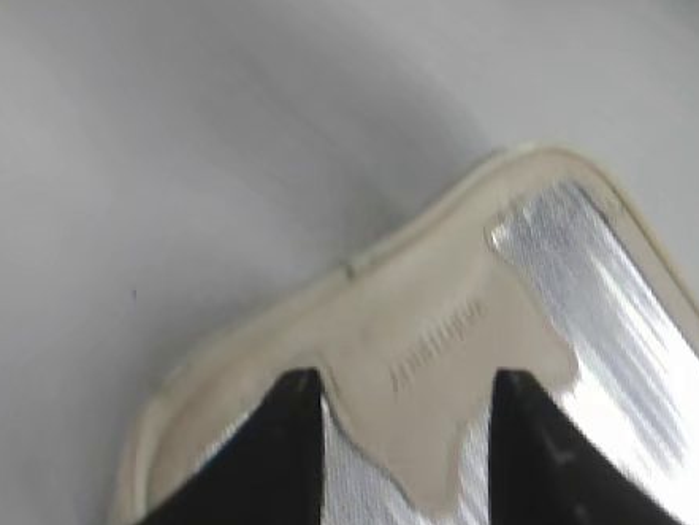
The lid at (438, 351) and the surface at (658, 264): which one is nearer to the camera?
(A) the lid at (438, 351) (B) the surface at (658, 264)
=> (A) the lid at (438, 351)
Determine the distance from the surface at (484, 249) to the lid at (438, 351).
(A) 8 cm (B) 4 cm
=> (B) 4 cm
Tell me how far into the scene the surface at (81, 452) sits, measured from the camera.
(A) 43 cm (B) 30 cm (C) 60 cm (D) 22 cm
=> (B) 30 cm
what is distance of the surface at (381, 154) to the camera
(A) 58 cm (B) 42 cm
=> (B) 42 cm
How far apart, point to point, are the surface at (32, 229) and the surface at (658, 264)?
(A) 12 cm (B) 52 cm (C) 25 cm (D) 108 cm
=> (C) 25 cm
